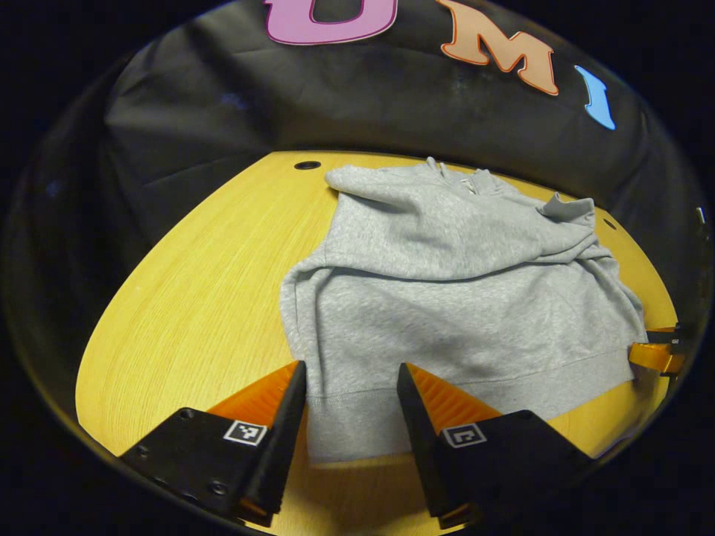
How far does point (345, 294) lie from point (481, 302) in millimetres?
112

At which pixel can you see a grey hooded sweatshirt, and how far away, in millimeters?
(445,298), 182 millimeters

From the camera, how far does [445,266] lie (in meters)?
0.193

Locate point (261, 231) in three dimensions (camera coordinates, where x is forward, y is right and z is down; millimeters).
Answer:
(259, -112, -48)

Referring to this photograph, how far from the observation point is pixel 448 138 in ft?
1.443

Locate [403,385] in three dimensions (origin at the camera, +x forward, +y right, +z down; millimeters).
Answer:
(113, 25, 73)

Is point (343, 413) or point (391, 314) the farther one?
point (391, 314)

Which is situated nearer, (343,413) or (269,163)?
(343,413)

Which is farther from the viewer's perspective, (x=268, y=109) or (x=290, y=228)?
(x=268, y=109)

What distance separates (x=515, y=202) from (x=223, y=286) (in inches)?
17.40

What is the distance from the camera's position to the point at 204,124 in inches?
14.59

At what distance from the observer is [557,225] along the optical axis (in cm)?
25.9

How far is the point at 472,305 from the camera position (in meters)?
0.174

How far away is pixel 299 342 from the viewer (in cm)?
14.8

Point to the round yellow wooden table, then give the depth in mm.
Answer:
[199, 298], 183 mm

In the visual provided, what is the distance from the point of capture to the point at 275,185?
35.9 centimetres

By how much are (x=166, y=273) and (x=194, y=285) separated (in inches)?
2.17

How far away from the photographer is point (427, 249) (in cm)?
20.4

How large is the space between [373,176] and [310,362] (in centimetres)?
25.1
